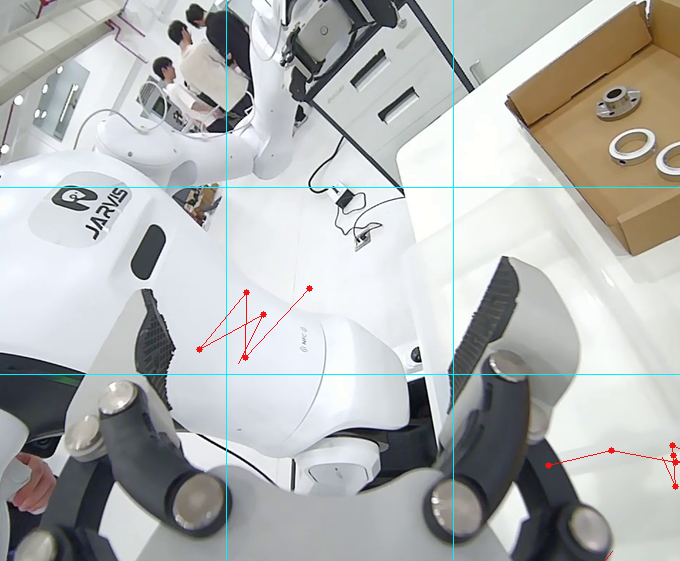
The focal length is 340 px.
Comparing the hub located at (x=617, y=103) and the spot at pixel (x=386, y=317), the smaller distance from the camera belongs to the hub located at (x=617, y=103).
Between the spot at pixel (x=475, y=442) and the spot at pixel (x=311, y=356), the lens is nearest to the spot at pixel (x=475, y=442).
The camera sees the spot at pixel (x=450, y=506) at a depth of 5.5 cm.
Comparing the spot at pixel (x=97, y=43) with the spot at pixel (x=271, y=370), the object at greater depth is the spot at pixel (x=97, y=43).
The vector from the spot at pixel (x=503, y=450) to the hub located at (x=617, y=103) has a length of 59.6 cm.
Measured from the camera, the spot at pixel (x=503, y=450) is 6.4 cm away.
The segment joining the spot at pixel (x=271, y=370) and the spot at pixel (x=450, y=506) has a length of 38.9 cm.
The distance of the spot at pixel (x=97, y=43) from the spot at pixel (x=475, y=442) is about 710.8 cm.
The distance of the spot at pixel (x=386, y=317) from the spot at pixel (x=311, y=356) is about 106.0 cm.
